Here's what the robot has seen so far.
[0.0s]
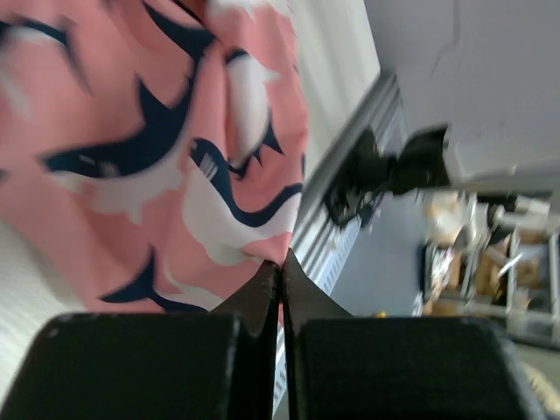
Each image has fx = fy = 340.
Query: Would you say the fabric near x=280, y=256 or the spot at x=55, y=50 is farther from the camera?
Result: spot at x=55, y=50
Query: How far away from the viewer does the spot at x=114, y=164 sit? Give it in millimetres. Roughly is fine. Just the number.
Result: 218
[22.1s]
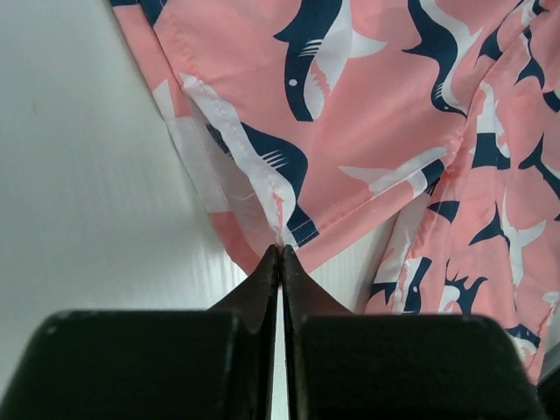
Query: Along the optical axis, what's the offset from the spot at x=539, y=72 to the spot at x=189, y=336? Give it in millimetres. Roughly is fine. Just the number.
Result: -272
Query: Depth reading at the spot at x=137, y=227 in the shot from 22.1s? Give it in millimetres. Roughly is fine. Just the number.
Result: 155
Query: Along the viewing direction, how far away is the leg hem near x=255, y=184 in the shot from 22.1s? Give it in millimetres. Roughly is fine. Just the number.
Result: 163
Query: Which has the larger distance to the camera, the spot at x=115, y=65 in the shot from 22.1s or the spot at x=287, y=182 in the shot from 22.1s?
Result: spot at x=287, y=182 in the shot from 22.1s
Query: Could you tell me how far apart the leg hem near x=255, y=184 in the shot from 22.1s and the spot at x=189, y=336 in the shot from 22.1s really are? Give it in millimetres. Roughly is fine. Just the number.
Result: 131
